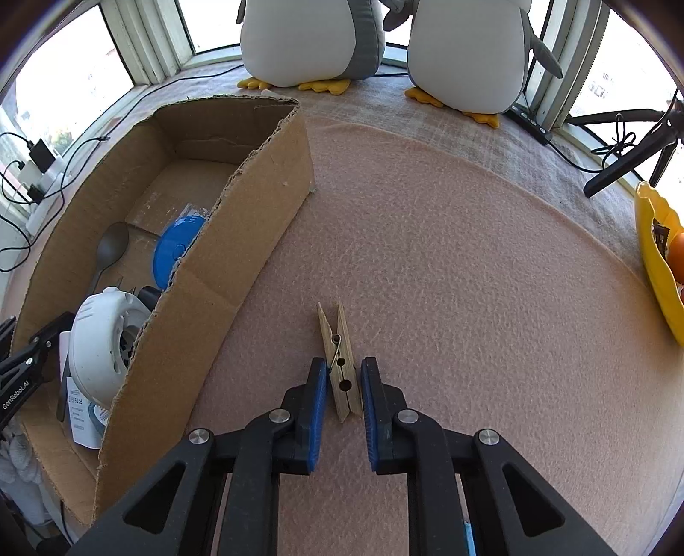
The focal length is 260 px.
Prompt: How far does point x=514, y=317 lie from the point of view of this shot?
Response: about 13.3 centimetres

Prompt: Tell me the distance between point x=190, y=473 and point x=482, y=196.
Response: about 21.8 centimetres

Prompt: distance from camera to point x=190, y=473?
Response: about 5.0 centimetres

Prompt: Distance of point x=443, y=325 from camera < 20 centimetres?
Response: yes

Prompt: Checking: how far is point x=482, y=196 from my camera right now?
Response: about 16.3 centimetres

